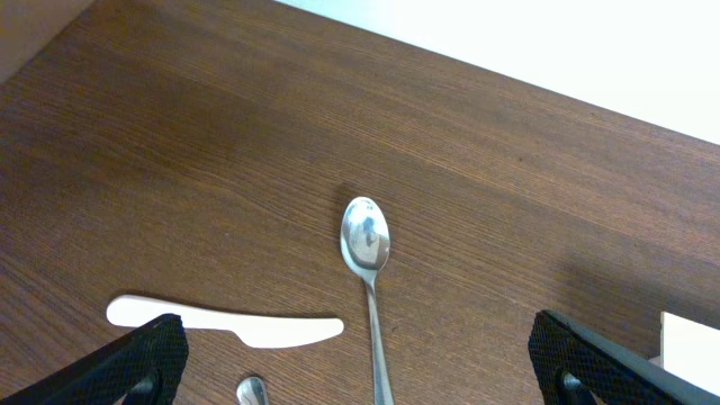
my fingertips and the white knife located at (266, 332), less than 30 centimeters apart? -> yep
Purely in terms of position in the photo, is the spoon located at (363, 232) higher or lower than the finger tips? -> higher
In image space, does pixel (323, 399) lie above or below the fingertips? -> below
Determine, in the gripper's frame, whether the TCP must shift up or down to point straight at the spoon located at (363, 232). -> down
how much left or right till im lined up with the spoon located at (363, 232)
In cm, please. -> 0.2 centimeters right
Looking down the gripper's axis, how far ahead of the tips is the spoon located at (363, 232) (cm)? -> 18.5 centimeters
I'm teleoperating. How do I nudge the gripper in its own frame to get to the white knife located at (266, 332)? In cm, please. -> 7.2 centimeters left, 13.7 centimeters down and 13.4 centimeters forward
